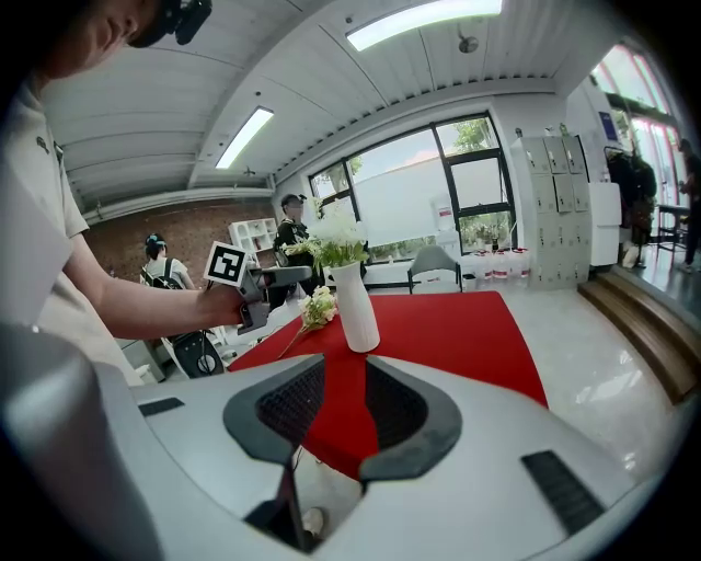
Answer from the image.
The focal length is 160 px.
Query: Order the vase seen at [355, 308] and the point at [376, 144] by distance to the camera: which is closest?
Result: vase seen at [355, 308]
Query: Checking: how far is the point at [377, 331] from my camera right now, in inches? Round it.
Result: 17
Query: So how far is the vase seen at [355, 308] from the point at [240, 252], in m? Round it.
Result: 0.27
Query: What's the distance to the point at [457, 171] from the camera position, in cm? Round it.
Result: 204
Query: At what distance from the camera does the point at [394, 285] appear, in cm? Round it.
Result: 286
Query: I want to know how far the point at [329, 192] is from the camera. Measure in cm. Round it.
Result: 324
